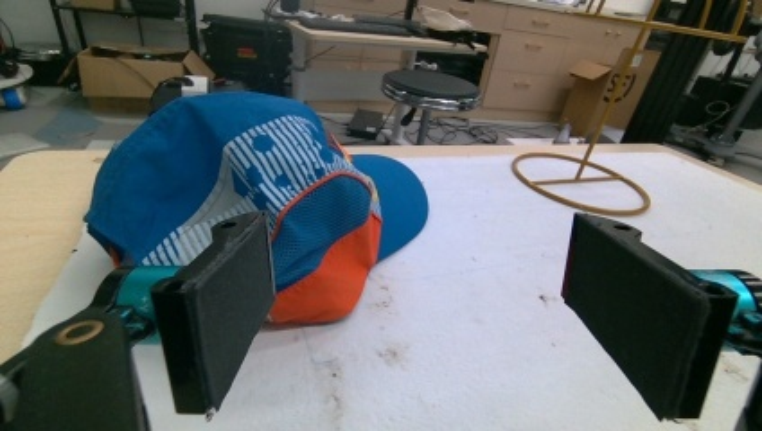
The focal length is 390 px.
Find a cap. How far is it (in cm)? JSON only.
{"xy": [230, 155], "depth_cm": 19.8}
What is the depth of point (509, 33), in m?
2.717
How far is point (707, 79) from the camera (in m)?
3.116
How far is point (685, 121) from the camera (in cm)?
329.7
